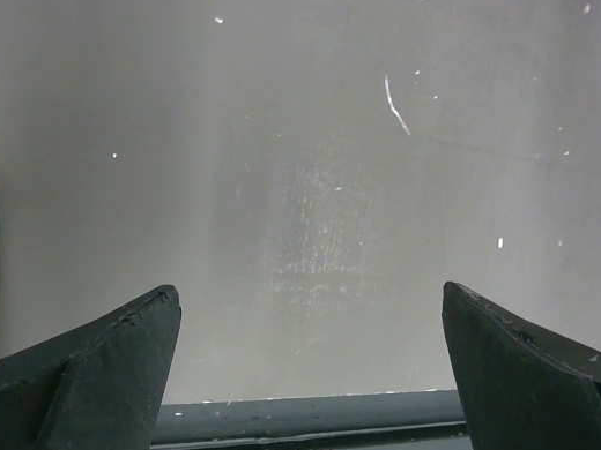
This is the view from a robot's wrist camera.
The z-distance from the camera to point column 558, row 68 is 33.6 cm.
From point column 427, row 147 to point column 593, row 382 it is 25.5 cm.
Point column 534, row 51 appears at a camera distance of 32.6 cm.
Checking point column 410, row 167 against point column 593, row 382, the farther from the camera turns out to be point column 410, row 167.
The segment joining point column 445, row 430 and point column 410, row 167 has a length of 21.2 cm.
Point column 304, row 434 sits 31.6 cm from the camera.
